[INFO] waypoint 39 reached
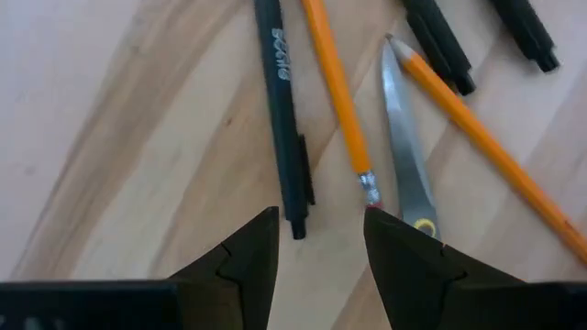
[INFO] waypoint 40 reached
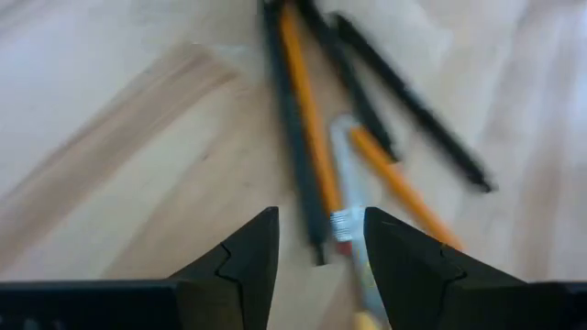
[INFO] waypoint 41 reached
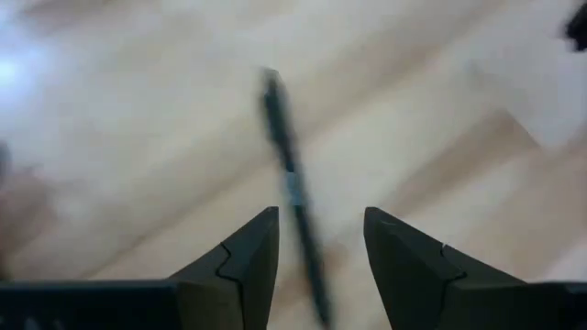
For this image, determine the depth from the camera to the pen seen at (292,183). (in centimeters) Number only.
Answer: 16.4
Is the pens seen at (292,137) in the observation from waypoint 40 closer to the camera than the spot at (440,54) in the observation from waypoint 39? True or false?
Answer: False
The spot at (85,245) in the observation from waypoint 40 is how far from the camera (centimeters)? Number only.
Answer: 11.6
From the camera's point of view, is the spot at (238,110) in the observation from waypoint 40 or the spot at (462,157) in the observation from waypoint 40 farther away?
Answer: spot at (462,157) in the observation from waypoint 40
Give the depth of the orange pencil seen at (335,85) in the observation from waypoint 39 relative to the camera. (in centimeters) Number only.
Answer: 12.6
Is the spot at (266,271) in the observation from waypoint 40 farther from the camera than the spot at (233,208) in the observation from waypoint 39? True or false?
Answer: False
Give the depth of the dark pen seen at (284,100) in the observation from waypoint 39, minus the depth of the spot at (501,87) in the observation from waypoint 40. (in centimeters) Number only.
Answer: -10.3
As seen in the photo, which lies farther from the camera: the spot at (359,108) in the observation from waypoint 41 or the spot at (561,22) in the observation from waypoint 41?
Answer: spot at (561,22) in the observation from waypoint 41
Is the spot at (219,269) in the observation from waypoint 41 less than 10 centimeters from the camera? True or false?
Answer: True
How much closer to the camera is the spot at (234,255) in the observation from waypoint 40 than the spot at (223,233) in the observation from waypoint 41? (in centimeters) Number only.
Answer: 8.5
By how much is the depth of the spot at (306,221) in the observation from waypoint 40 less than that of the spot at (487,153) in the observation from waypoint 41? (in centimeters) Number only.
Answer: 3.4
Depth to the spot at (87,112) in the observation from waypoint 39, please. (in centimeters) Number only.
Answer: 11.7
